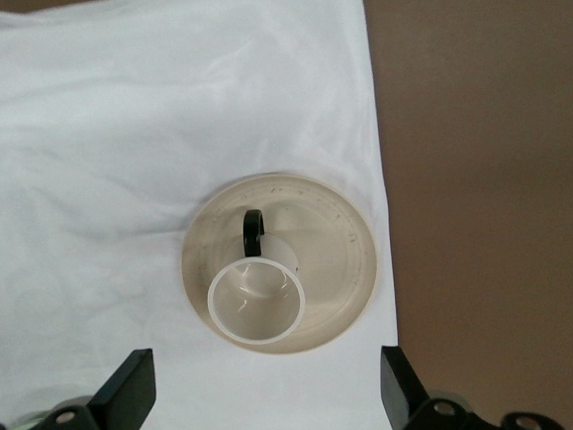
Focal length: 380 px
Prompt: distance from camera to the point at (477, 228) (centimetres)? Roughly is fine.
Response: about 46 cm

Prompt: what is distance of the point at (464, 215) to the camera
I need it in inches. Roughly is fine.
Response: about 18 in

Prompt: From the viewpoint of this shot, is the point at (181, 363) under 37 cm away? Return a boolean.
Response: false

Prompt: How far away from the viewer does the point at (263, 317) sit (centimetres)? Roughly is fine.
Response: about 45 cm

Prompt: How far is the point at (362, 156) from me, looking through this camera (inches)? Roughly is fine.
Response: about 17 in

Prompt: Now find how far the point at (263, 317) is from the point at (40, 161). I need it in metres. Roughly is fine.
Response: about 0.31 m

